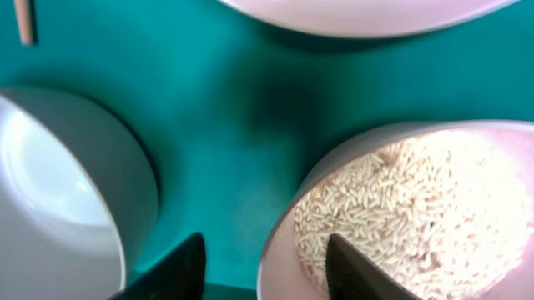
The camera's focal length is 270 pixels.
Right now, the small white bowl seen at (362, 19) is 0.086 m from the gripper tips.
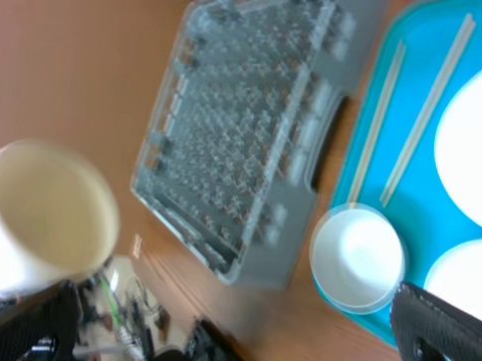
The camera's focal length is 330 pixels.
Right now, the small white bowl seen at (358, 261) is 0.367 m from the gripper tips.
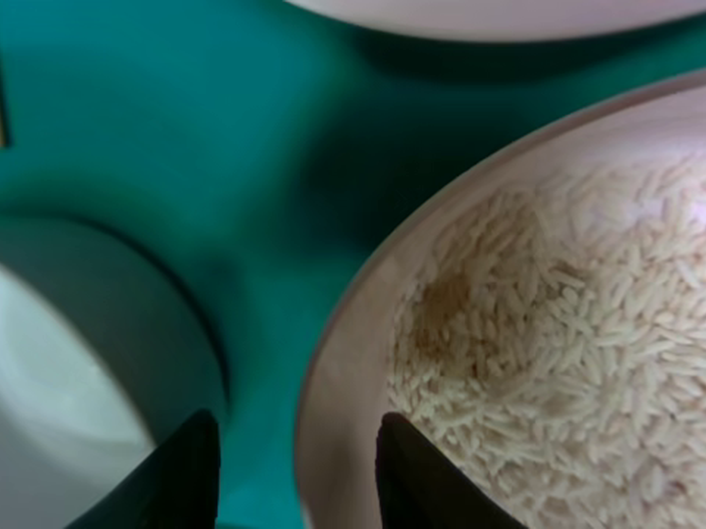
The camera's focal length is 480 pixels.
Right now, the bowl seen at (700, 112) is 0.089 m from the gripper tips.
